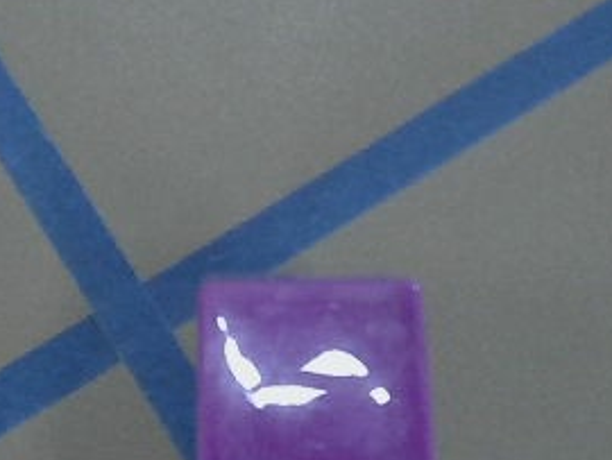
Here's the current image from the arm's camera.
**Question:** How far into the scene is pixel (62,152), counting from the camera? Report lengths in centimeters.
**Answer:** The depth is 18.8 cm.

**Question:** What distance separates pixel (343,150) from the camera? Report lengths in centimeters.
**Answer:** Depth: 19.0 cm.

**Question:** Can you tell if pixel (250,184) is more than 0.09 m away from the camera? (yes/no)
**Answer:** yes

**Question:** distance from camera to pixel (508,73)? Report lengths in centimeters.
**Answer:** Roughly 19.4 cm from the viewpoint.

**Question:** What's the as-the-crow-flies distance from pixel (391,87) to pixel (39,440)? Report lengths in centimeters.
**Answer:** My estimate is 8.8 cm.

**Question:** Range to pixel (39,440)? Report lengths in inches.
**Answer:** 7.0 in from the camera.

